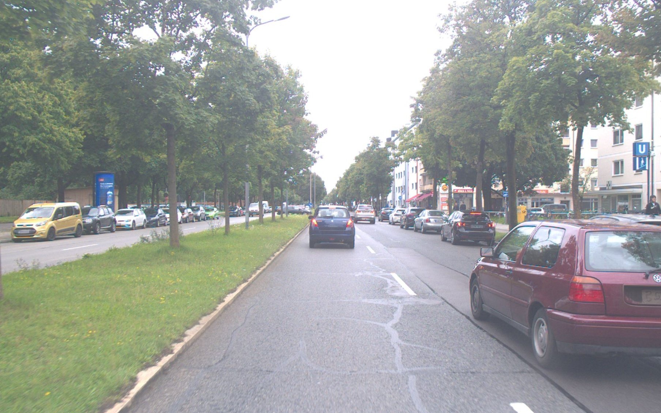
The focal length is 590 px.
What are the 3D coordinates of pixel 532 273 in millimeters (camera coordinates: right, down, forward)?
(2163, 682, 6281)

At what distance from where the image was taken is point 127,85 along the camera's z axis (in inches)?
541

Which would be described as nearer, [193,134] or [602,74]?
[193,134]

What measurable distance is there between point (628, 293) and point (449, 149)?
37877 mm

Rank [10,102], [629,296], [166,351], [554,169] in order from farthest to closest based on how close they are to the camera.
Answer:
[554,169] → [10,102] → [166,351] → [629,296]

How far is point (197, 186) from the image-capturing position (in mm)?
78092

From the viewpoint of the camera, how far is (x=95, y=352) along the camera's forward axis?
5.31 meters

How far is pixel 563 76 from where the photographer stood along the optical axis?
1747 centimetres

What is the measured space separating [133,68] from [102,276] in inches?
183

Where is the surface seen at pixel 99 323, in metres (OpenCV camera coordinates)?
(-2.53, 1.22, 6.51)

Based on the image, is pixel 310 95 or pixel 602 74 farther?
pixel 310 95

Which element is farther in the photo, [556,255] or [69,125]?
[69,125]

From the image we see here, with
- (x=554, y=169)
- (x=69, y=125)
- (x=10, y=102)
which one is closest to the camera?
(x=10, y=102)

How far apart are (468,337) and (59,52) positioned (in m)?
11.1

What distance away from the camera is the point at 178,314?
693cm

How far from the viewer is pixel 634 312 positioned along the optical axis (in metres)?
4.60

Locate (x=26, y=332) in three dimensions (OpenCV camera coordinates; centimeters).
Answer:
(-314, 124, 616)

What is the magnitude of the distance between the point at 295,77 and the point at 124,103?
65.1 feet

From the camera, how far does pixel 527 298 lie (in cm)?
620

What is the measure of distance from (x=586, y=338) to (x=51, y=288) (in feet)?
25.6

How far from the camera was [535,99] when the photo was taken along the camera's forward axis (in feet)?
59.7

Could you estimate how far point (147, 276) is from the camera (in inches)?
413

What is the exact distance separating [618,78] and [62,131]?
32945 millimetres
